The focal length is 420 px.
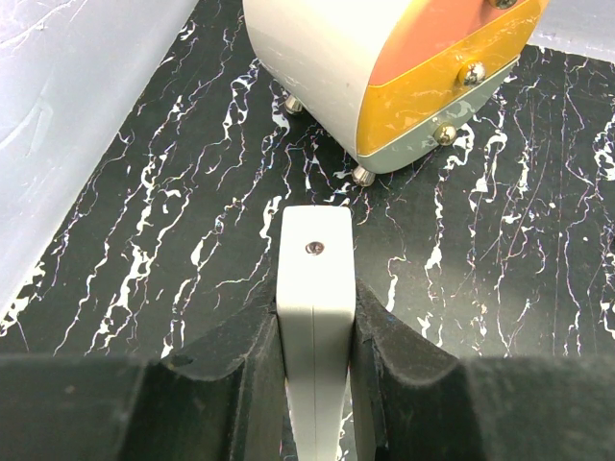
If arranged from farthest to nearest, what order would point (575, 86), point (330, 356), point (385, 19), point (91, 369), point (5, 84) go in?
point (575, 86) > point (5, 84) > point (385, 19) > point (330, 356) > point (91, 369)

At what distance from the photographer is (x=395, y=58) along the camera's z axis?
0.278m

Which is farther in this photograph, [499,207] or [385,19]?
[499,207]

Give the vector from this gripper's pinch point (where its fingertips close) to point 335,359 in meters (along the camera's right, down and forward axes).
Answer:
(0.004, 0.018, -0.032)

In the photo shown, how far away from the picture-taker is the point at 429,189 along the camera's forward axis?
1.501ft

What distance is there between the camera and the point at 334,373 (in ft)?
0.404

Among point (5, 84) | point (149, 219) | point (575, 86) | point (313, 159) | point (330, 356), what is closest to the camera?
point (330, 356)

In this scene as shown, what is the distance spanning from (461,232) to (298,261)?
36.7 cm

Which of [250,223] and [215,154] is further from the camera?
[215,154]

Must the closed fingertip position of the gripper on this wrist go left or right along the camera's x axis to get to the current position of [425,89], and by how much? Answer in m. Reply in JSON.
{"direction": "right", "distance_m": 0.092}

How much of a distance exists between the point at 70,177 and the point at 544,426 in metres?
0.509

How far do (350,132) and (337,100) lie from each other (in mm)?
28

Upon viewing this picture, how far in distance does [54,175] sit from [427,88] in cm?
38.2

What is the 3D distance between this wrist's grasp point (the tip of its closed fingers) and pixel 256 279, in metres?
0.271

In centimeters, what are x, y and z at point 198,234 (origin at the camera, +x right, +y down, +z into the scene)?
(-11.2, 0.5, 43.4)

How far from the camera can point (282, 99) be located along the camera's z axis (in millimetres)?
514

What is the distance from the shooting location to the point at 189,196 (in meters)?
0.455

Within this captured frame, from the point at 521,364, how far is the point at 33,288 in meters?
0.474

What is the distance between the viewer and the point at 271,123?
498 mm

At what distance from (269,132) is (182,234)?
0.158 m

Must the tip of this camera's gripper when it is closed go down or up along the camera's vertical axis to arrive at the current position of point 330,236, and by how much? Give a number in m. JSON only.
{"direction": "up", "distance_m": 0.017}

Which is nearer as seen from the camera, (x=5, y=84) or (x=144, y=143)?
(x=5, y=84)

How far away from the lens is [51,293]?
40.8 cm

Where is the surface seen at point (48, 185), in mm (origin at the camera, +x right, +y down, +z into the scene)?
(-268, -46, 438)

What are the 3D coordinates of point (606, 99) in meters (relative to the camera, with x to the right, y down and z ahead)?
(0.387, -0.170, 0.517)

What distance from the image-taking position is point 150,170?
18.45 inches

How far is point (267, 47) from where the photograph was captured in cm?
37.5
